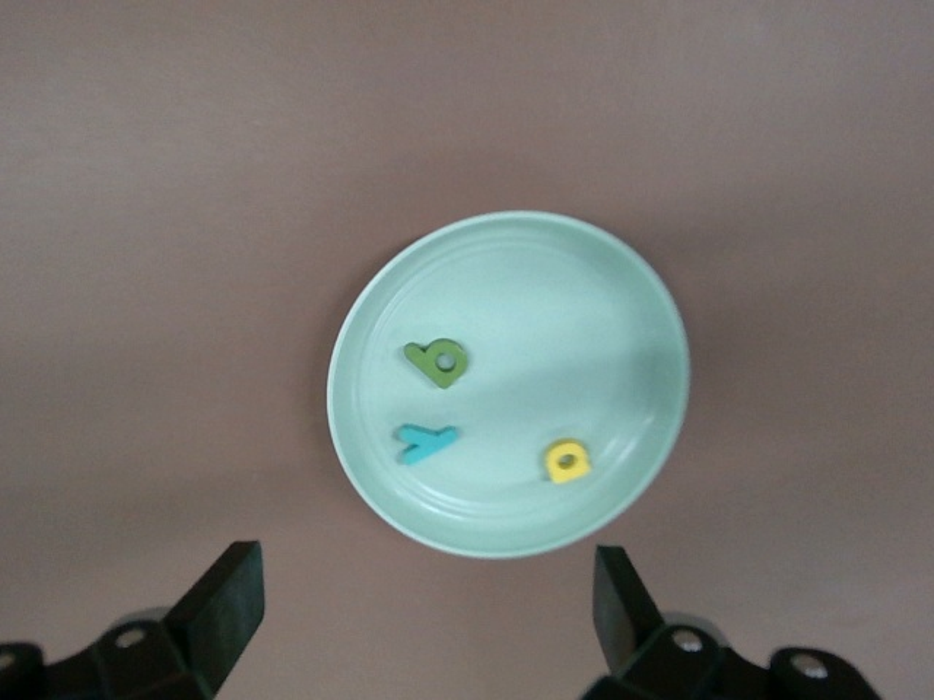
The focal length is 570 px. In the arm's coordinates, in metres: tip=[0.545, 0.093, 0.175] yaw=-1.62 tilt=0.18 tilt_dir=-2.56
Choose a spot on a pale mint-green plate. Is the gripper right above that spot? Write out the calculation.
Pale mint-green plate: at (569, 331)
Going straight down, the gripper lands at: (417, 386)
Gap right in the image: about 0.087 m
Gap up in the image: about 0.028 m
Image right, in the arm's axes = (cos(yaw), sin(yaw)) = (cos(-1.62), sin(-1.62)) = (-0.049, -0.999)
Image up, in the arm's axes = (-sin(yaw), cos(yaw)) = (0.999, -0.049)
Move = gap right * image right + gap up * image up = 0.087 * (-0.049, -0.999) + 0.028 * (0.999, -0.049) = (0.024, -0.088) m
Target = tip + move = (0.545, 0.093) + (0.024, -0.088) = (0.569, 0.005) m
Length of the move = sqrt(0.024^2 + (-0.088)^2) = 0.091 m
Lined up (within 0.02 m)? 0.091 >= 0.02, so no
